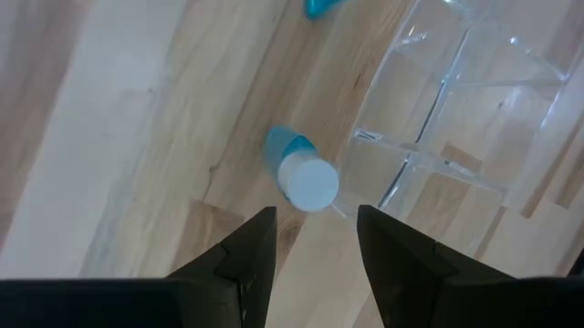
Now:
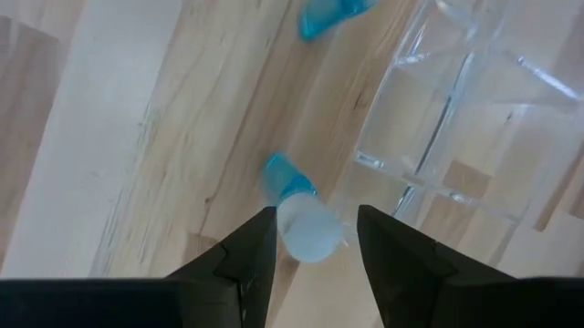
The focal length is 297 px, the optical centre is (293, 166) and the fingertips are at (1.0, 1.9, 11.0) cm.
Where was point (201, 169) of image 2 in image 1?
[207, 137]
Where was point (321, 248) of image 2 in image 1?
[323, 199]
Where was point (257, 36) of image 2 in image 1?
[266, 11]
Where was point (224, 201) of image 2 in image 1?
[228, 170]
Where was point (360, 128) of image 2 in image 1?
[359, 107]
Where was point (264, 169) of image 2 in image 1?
[266, 142]
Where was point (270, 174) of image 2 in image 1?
[272, 144]
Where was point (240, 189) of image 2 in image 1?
[243, 159]
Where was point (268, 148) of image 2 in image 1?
[271, 122]
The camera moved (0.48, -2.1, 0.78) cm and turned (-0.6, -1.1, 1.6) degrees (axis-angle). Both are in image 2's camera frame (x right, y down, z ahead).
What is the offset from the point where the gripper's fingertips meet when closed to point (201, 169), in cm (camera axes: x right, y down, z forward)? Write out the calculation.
Match in image 1: (207, 137)
Lens distortion: small
With the camera's turn undone = (207, 137) rotated by (0.6, 1.1, -1.6) degrees = (212, 136)
Disparity in y = 136 - 169 = -33 px
Pixels from centre = 136 - 166 = -30 px
Depth = (focal length * move down - pixels from centre * move ahead) / disparity = (297 * (-2.1) - (-30) * 0.78) / (-33) = (-623.7 - (-23.4)) / (-33) = -600.3 / (-33) = 18.2 cm
Right of the camera = (x - centre x) * depth / focal length = (201 - 293) * 18.2 / 297 = -5.6 cm
Down from the camera = (y - centre y) * depth / focal length = (169 - 166) * 18.2 / 297 = 0.2 cm
From the fingertips = (right, down, depth) - fingertips = (-5.6, 0.2, 18.2) - (1.0, 1.9, 11.0) = (-6.6, -1.7, 7.2) cm
Would the fingertips close on that exact spot? no
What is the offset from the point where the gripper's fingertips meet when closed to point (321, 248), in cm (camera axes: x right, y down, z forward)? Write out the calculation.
Match in image 1: (323, 199)
Lens distortion: small
With the camera's turn undone = (323, 199) rotated by (0.6, 1.1, -1.6) degrees = (330, 195)
Disparity in y = 195 - 248 = -53 px
Pixels from centre = 195 - 166 = 29 px
Depth = (focal length * move down - pixels from centre * move ahead) / disparity = (297 * (-2.1) - 29 * 0.78) / (-53) = (-623.7 - 22.62) / (-53) = -646.32 / (-53) = 12.2 cm
Right of the camera = (x - centre x) * depth / focal length = (321 - 293) * 12.2 / 297 = 1.2 cm
Down from the camera = (y - centre y) * depth / focal length = (248 - 166) * 12.2 / 297 = 3.4 cm
From the fingertips = (right, down, depth) - fingertips = (1.2, 3.4, 12.2) - (1.0, 1.9, 11.0) = (0.2, 1.5, 1.2) cm
Would the fingertips close on that exact spot? maybe
